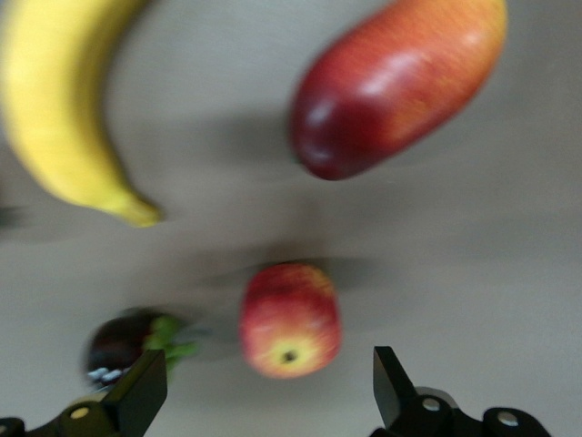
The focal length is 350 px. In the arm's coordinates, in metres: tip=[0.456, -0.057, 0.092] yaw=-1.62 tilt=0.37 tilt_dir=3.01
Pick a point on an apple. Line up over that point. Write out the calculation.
Apple: pixel (288, 318)
Where the gripper would land: (282, 248)
Gap right in the image ≈ 0.006 m
Gap up in the image ≈ -0.016 m
Image right, in the arm's axes = (cos(yaw), sin(yaw)) = (cos(-1.62), sin(-1.62)) = (-0.049, -0.999)
Image up, in the arm's axes = (-sin(yaw), cos(yaw)) = (0.999, -0.049)
Move = gap right × image right + gap up × image up = 0.006 × (-0.049, -0.999) + (-0.016) × (0.999, -0.049) = (-0.016, -0.005) m
Goal = tip + move = (0.456, -0.057) + (-0.016, -0.005) = (0.440, -0.062) m
Length of the move = √((-0.016)² + (-0.005)²) = 0.017 m
Lined up before moving (within 0.02 m)? 0.017 < 0.02, so yes
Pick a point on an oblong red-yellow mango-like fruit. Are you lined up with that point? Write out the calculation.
Oblong red-yellow mango-like fruit: pixel (401, 81)
Where the gripper would land: (282, 248)
Gap right in the image ≈ 0.057 m
Gap up in the image ≈ 0.116 m
Image right, in the arm's axes = (cos(yaw), sin(yaw)) = (cos(-1.62), sin(-1.62)) = (-0.049, -0.999)
Image up, in the arm's axes = (-sin(yaw), cos(yaw)) = (0.999, -0.049)
Move = gap right × image right + gap up × image up = 0.057 × (-0.049, -0.999) + 0.116 × (0.999, -0.049) = (0.113, -0.063) m
Goal = tip + move = (0.456, -0.057) + (0.113, -0.063) = (0.569, -0.120) m
Length of the move = √(0.113² + (-0.063)²) = 0.129 m
Lined up (within 0.02 m)? 0.129 ≥ 0.02, so no
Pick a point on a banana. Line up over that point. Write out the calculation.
Banana: pixel (54, 109)
Where the gripper would land: (282, 248)
Gap right in the image ≈ -0.113 m
Gap up in the image ≈ 0.104 m
Image right, in the arm's axes = (cos(yaw), sin(yaw)) = (cos(-1.62), sin(-1.62)) = (-0.049, -0.999)
Image up, in the arm's axes = (-sin(yaw), cos(yaw)) = (0.999, -0.049)
Move = gap right × image right + gap up × image up = -0.113 × (-0.049, -0.999) + 0.104 × (0.999, -0.049) = (0.109, 0.108) m
Goal = tip + move = (0.456, -0.057) + (0.109, 0.108) = (0.565, 0.051) m
Length of the move = √(0.109² + 0.108²) = 0.153 m
Lined up before moving (within 0.02 m)? 0.153 ≥ 0.02, so no
